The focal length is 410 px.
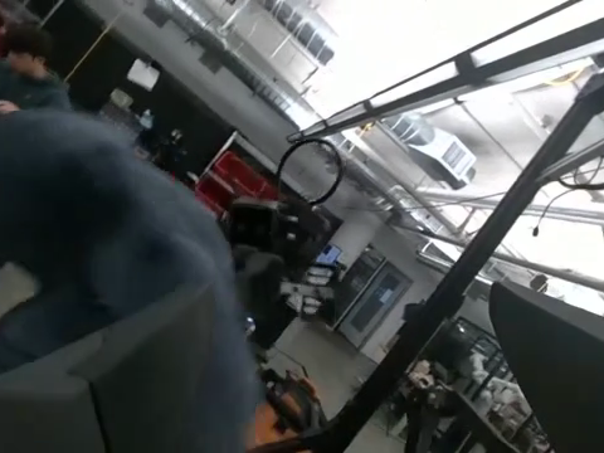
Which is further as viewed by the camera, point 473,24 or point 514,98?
point 514,98

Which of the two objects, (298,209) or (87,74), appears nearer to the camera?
(298,209)

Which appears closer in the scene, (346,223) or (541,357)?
(541,357)

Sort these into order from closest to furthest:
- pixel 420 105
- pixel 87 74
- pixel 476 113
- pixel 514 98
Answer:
pixel 420 105
pixel 514 98
pixel 476 113
pixel 87 74

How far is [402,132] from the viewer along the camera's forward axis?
3989 mm

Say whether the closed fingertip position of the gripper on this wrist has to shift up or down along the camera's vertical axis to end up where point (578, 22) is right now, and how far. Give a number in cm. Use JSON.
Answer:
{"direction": "up", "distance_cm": 66.8}

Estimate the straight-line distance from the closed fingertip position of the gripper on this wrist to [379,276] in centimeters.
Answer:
536.3

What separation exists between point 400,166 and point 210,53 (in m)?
2.68

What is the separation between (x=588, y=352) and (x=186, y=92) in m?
5.35

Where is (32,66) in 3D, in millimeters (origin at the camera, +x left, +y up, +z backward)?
(1379, 821, -2136)

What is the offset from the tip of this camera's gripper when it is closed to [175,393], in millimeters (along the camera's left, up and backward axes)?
(41, -14, 25)

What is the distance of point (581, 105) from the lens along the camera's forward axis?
0.73m

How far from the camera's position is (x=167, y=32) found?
492.2cm

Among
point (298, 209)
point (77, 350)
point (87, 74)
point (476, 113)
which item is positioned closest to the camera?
point (77, 350)

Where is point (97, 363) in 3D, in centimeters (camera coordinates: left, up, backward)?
(3.2, -2.1, -6.4)

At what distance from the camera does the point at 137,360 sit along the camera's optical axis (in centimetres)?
7.0

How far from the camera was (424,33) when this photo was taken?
9.514ft

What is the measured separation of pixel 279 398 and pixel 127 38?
14.686ft

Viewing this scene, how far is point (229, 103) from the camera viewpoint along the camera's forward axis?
5.06m

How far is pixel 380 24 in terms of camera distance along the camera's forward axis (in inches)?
124.50

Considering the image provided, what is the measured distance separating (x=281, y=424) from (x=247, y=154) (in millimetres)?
3367

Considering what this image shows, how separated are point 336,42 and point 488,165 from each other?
74.36 inches

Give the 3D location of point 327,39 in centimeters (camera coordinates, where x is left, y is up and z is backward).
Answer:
(-24.4, 173.5, -378.2)

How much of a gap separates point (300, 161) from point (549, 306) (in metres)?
5.27

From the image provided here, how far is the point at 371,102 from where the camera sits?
3.04 m

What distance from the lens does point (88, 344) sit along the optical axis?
0.07 m

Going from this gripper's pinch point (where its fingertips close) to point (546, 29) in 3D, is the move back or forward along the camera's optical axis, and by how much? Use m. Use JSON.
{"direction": "forward", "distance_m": 1.255}
